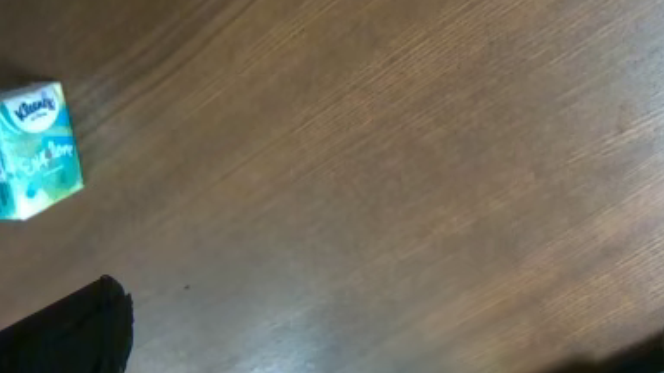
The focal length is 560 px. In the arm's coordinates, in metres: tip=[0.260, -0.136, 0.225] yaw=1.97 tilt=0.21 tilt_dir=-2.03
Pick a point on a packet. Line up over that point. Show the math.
Packet: pixel (18, 120)
Going straight down, the gripper lands at: (456, 58)
Gap right in the image ≈ -0.254 m
Gap up in the image ≈ -0.037 m
Image right, in the arm's axes = (cos(yaw), sin(yaw)) = (cos(1.97), sin(1.97)) = (-0.389, 0.921)
Image up, in the arm's axes = (-sin(yaw), cos(yaw)) = (-0.921, -0.389)
Move = gap right * image right + gap up * image up = -0.254 * (-0.389, 0.921) + (-0.037) * (-0.921, -0.389) = (0.133, -0.220) m
New position = tip + move = (0.260, -0.136) + (0.133, -0.220) = (0.393, -0.356) m
Length of the move = sqrt(0.133^2 + (-0.220)^2) = 0.257 m
Lined up before moving (within 0.02 m)? 0.257 >= 0.02, so no
